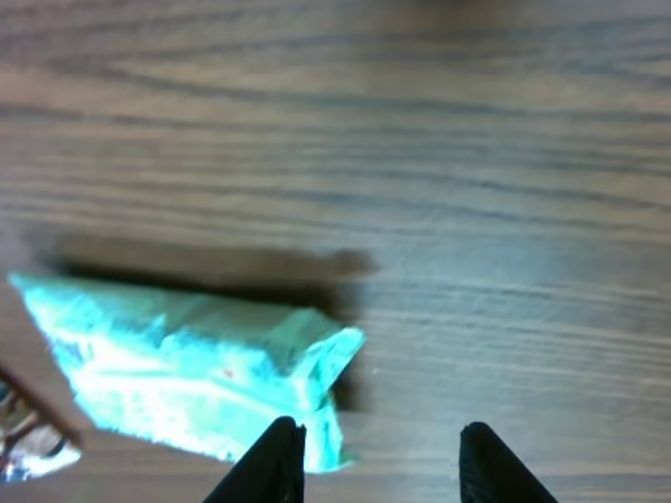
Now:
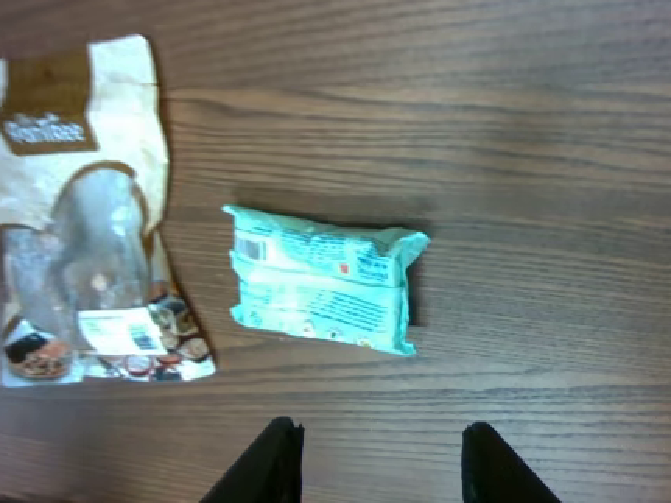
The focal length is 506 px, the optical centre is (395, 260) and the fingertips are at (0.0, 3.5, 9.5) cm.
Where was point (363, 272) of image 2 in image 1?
[260, 387]
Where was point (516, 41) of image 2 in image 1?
out of view
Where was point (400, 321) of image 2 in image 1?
[328, 444]
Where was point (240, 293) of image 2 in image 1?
[76, 394]
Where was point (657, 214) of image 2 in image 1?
out of view
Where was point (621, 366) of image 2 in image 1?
[648, 456]
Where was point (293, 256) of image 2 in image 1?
[142, 354]
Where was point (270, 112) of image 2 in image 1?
[41, 109]
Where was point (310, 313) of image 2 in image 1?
[191, 423]
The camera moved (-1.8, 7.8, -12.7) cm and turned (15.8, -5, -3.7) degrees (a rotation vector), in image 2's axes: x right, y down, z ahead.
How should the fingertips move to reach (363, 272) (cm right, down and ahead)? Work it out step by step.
Match in image 1: (260, 387)
Lens distortion: small
With the camera's turn undone = (260, 387) rotated by (-15.8, 5, 3.7) degrees = (281, 537)
Shift in y = 537 − 272 = 265 px
Pixels from centre = 537 − 260 = 277 px
Depth = (focal length × move down − pixels from centre × move ahead) ÷ shift = (506 × 7.8 − 277 × (-12.7)) ÷ 265 = (3946.8 − (-3517.9)) ÷ 265 = 7464.7 ÷ 265 = 28.2 cm
Right of the camera = (x − centre x) × depth ÷ focal length = (363 − 395) × 28.2 ÷ 506 = -1.8 cm
Down from the camera = (y − centre y) × depth ÷ focal length = (272 − 260) × 28.2 ÷ 506 = 0.7 cm
Offset = (right, down, depth) − fingertips = (-1.8, 0.7, 28.2) − (0.0, 3.5, 9.5) = (-1.8, -2.8, 18.7) cm
Is that point where the fingertips would close? no
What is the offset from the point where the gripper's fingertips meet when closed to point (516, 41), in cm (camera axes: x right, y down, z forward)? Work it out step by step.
Match in image 1: out of view, so can't triangulate
Estimated depth ≈ 25.3 cm
Right of the camera = (x − centre x) × depth ÷ focal length = (516 − 395) × 25.3 ÷ 506 = 6.1 cm
Down from the camera = (y − centre y) × depth ÷ focal length = (41 − 260) × 25.3 ÷ 506 = -10.9 cm
Offset = (right, down, depth) − fingertips = (6.1, -10.9, 25.3) − (0.0, 3.5, 9.5) = (6.1, -14.4, 15.8) cm
Is that point where the fingertips would close? no
